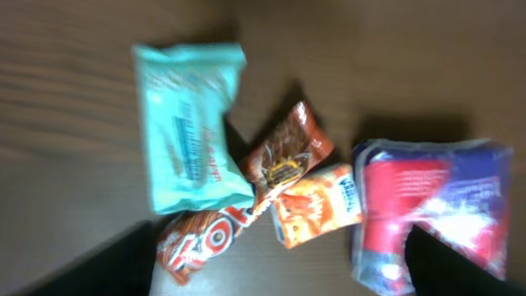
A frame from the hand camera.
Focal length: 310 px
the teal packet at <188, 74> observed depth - 219mm.
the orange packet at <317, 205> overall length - 73mm.
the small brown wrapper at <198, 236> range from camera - 242mm.
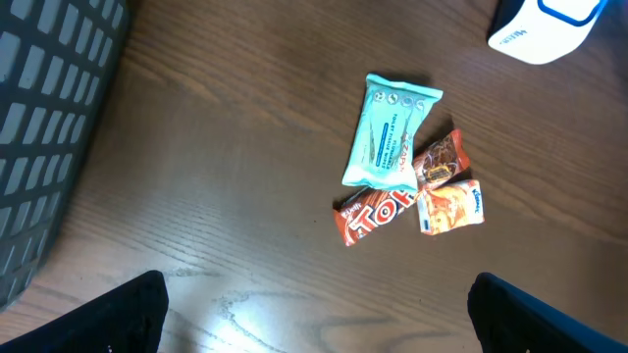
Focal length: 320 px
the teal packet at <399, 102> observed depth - 345mm.
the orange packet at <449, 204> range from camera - 371mm.
